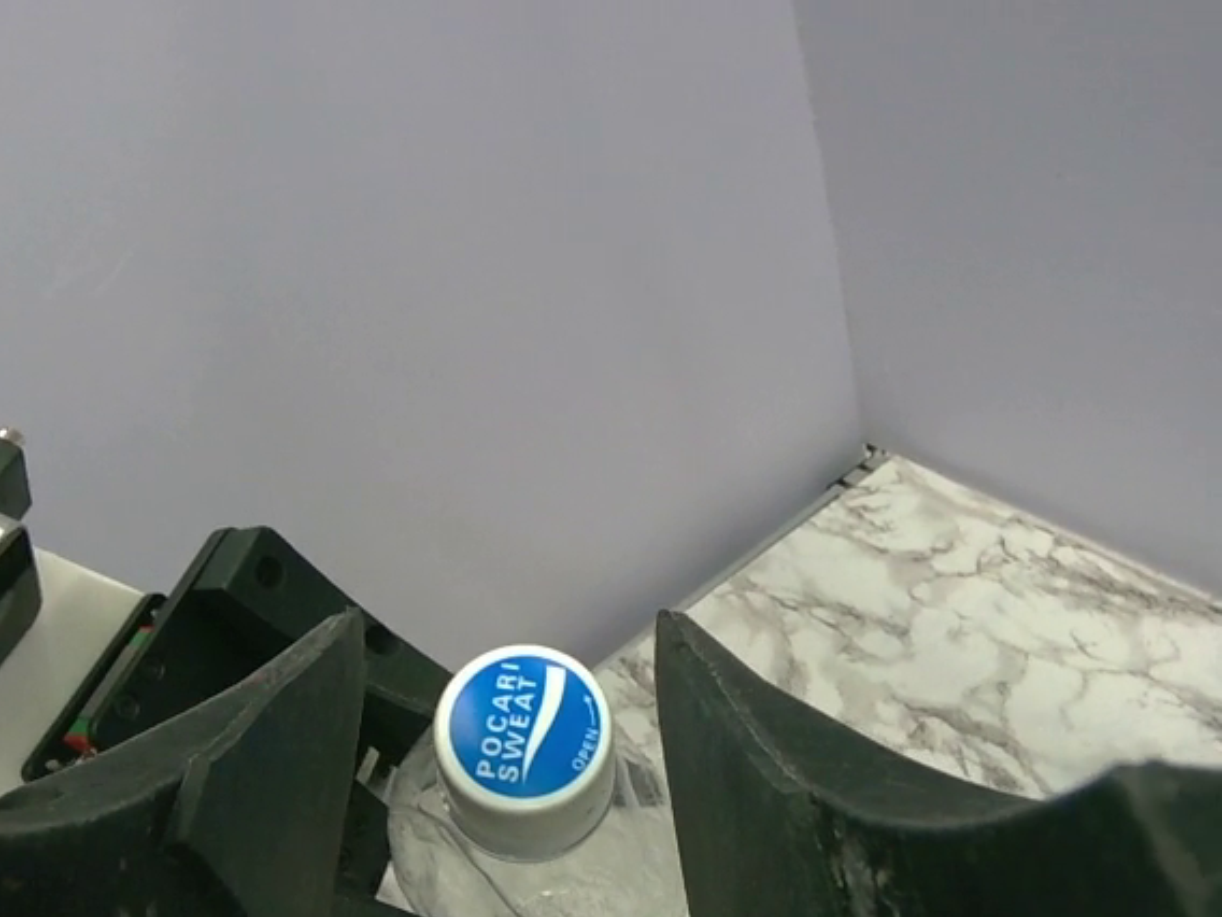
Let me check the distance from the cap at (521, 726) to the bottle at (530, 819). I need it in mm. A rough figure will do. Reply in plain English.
Close to 14 mm.
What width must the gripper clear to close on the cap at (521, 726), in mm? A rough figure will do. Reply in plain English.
Something like 28 mm.
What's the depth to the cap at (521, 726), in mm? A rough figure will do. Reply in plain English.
I'd estimate 136 mm.
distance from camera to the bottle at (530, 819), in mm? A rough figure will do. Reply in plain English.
Approximately 131 mm.
